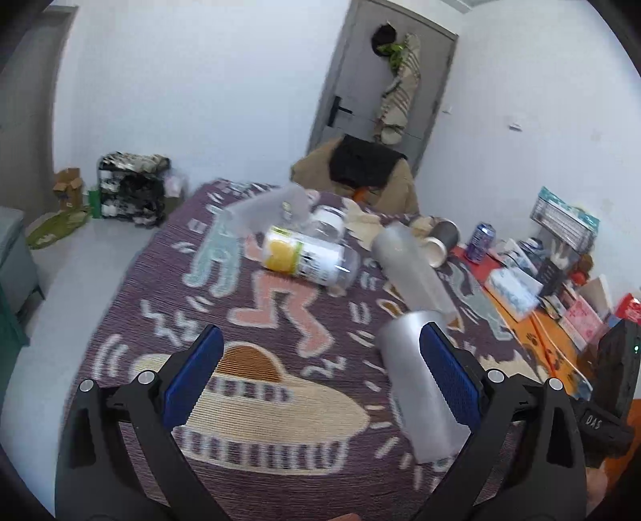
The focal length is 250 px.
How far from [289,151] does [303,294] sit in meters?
1.565

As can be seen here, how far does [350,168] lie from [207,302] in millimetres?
924

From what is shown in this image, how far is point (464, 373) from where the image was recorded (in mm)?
70

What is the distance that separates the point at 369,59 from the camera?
1.302 meters

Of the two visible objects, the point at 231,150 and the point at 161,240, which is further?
the point at 231,150

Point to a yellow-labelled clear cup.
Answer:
[309, 257]

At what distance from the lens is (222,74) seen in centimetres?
125.7

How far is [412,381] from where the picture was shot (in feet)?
0.692

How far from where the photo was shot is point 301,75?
1.350 m

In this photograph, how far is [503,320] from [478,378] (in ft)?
1.558

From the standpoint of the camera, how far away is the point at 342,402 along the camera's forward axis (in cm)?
21.7

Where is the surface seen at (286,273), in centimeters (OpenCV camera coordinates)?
(-4.8, 2.3, 34.8)

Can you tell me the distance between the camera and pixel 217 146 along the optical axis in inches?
61.50

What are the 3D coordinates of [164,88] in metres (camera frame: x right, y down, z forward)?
(-1.141, -1.227, 1.206)

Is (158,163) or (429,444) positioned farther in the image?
(158,163)

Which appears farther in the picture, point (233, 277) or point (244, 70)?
point (244, 70)

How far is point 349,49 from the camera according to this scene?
125.1 centimetres

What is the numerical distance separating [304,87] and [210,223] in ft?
4.864
